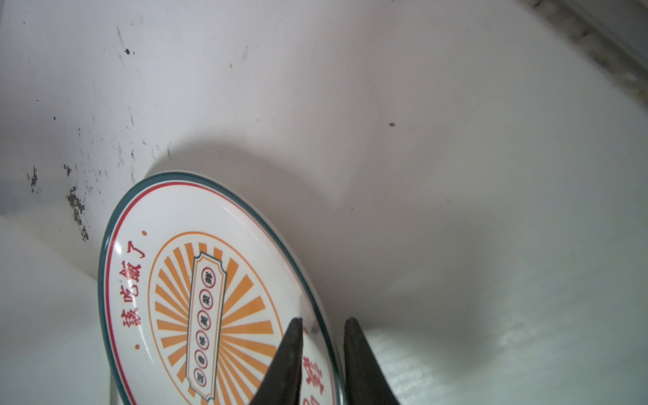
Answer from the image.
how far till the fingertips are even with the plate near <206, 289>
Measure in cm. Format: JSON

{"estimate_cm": 3.4}

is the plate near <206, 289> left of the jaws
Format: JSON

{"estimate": true}

